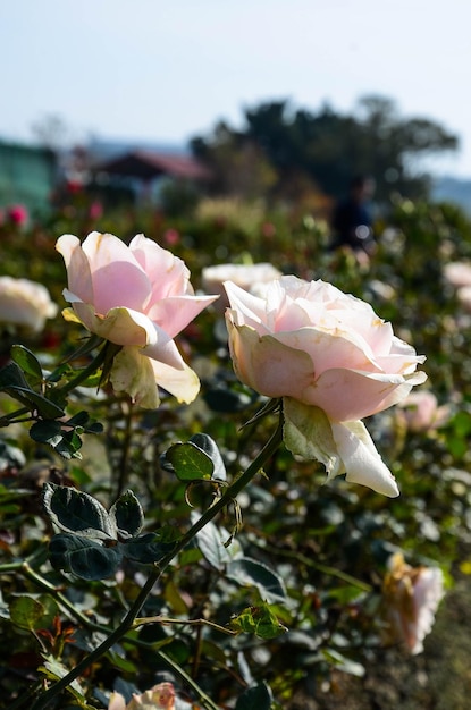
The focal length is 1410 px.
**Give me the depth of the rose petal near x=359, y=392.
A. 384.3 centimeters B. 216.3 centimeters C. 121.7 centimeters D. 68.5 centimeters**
D

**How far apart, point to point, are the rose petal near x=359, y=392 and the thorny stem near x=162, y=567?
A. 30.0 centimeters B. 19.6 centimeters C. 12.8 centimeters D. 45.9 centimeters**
C

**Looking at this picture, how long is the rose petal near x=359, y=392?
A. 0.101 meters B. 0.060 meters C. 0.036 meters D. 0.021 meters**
B

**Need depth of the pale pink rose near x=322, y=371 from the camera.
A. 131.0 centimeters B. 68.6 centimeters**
B

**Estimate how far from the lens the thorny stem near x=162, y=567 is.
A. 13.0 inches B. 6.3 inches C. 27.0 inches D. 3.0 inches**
C

